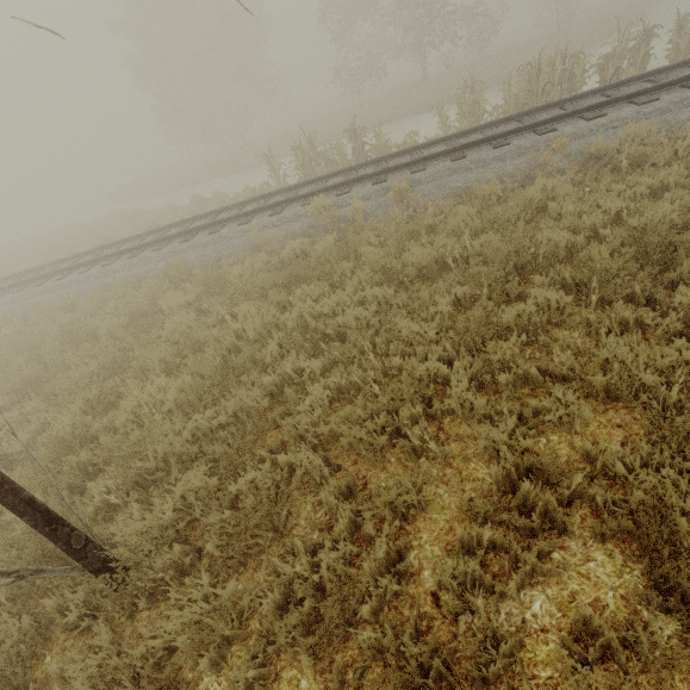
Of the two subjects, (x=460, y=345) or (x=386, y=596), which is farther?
(x=460, y=345)

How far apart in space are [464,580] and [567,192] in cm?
663

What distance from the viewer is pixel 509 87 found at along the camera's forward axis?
13.0m

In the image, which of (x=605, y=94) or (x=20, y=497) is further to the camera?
(x=605, y=94)

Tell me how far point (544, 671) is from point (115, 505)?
459cm

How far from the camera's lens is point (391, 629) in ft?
8.11

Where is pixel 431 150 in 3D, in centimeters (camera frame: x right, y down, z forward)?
(246, -548, 1058)

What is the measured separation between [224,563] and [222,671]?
0.72 metres

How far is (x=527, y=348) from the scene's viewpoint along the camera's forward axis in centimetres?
447

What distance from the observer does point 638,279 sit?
4243mm

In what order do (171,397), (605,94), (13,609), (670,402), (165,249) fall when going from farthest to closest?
(165,249) → (605,94) → (171,397) → (13,609) → (670,402)

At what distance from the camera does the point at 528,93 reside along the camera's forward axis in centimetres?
1189

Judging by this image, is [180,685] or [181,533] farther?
[181,533]

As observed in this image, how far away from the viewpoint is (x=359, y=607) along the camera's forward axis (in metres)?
2.81

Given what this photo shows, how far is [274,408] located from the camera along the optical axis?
5170mm

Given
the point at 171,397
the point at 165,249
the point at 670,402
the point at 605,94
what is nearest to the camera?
the point at 670,402

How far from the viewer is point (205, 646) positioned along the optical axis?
313cm

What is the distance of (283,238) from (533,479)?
306 inches

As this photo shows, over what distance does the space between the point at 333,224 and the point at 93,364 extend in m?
5.61

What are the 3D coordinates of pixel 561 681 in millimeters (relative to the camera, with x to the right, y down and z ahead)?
(1305, 2015, 2266)

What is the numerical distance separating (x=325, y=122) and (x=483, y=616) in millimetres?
34149

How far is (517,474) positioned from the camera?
3172mm

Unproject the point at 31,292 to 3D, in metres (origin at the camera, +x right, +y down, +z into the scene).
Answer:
(-10.30, -1.74, 12.94)
